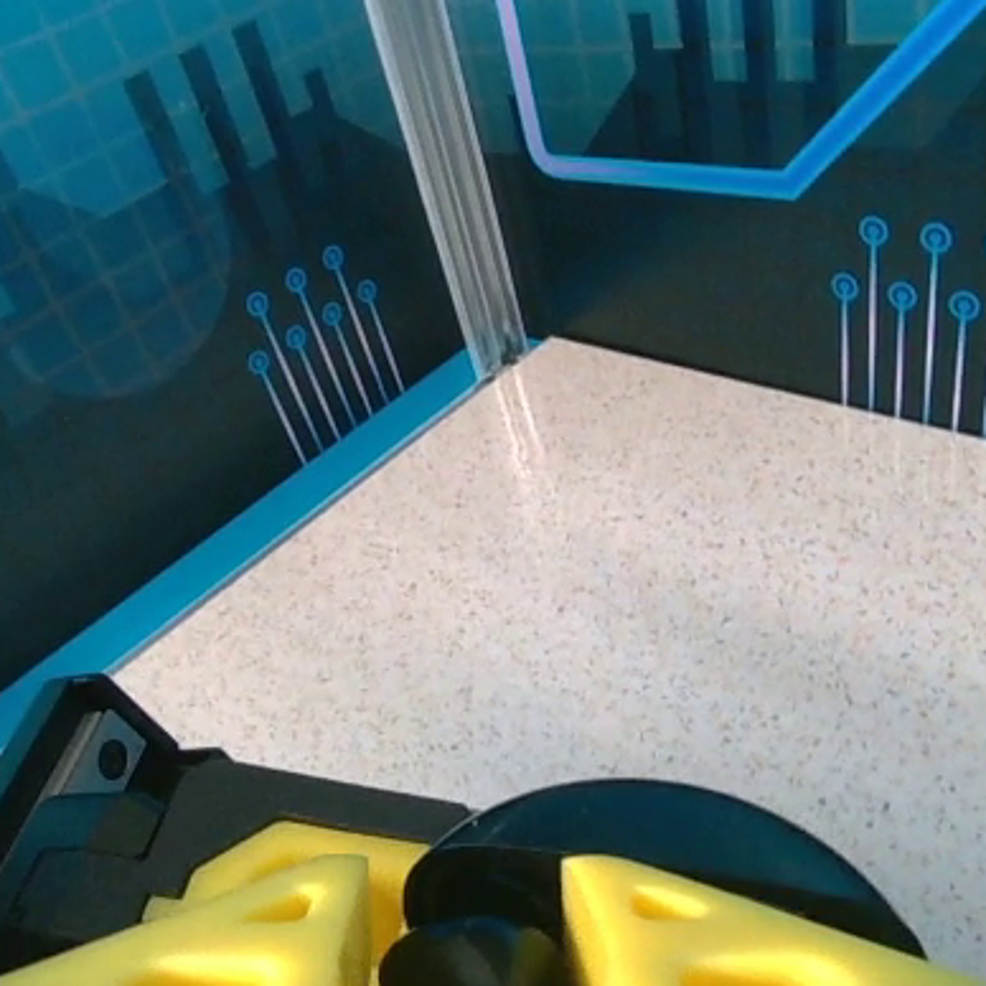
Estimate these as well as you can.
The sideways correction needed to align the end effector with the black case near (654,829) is 17 millimeters to the right.
